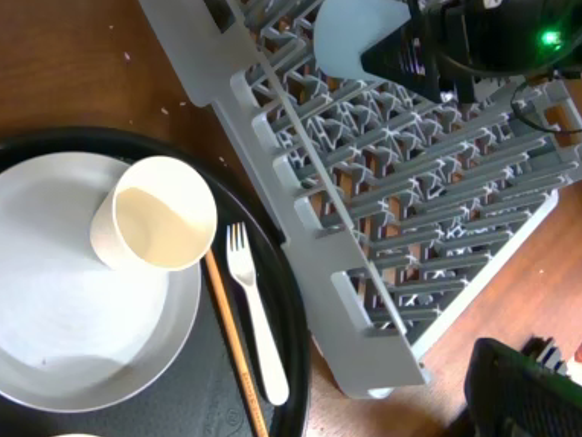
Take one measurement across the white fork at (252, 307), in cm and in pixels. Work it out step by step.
True size: about 15.9 cm
Endpoints: (230, 226), (279, 404)
Size in pixels = sqrt((279 - 230)^2 + (404 - 226)^2) = 185 px
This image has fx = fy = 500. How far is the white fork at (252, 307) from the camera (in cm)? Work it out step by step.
Depth = focal length * true size / size in pixels = 500 * 15.9 / 185 = 43.0 cm
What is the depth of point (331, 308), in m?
0.440
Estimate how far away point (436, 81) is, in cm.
33.6
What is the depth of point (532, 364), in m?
0.079
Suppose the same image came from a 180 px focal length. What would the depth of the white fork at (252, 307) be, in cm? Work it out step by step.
Depth = focal length * true size / size in pixels = 180 * 15.9 / 185 = 15.5 cm
